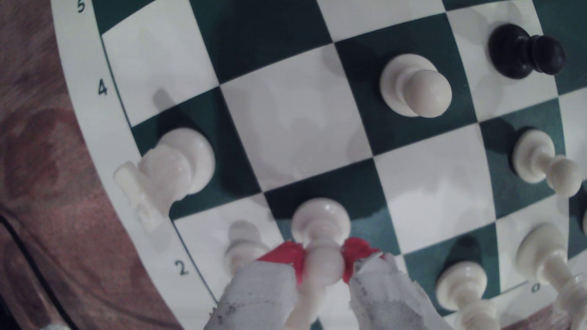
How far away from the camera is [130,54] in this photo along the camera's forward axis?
11.1 centimetres

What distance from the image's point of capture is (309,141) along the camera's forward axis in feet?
0.385

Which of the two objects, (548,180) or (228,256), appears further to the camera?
(228,256)

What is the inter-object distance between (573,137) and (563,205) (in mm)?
29

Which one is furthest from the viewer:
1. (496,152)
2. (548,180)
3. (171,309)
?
(171,309)

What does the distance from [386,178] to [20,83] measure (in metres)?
0.164

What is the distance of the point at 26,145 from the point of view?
0.126m

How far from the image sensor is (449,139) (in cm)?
11.4

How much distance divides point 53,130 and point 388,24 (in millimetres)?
136

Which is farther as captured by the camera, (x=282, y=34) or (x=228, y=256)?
(x=228, y=256)

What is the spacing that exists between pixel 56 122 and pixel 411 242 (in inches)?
5.83

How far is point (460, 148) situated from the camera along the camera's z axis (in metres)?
0.115

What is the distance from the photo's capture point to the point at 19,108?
120 millimetres

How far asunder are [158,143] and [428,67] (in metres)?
0.087

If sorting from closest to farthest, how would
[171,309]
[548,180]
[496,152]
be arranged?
1. [548,180]
2. [496,152]
3. [171,309]

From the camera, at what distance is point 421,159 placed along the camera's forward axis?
0.117 metres

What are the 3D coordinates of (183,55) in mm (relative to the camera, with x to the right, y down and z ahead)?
(-40, -38, 110)

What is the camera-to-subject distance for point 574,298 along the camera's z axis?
8.4 centimetres

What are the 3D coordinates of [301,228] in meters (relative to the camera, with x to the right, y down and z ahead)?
(-0.002, 0.018, 0.121)

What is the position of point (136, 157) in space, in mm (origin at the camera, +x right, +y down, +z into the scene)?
(-62, -5, 123)

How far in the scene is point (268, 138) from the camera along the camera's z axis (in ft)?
0.387

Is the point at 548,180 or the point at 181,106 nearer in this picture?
the point at 548,180

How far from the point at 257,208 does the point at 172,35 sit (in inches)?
2.58
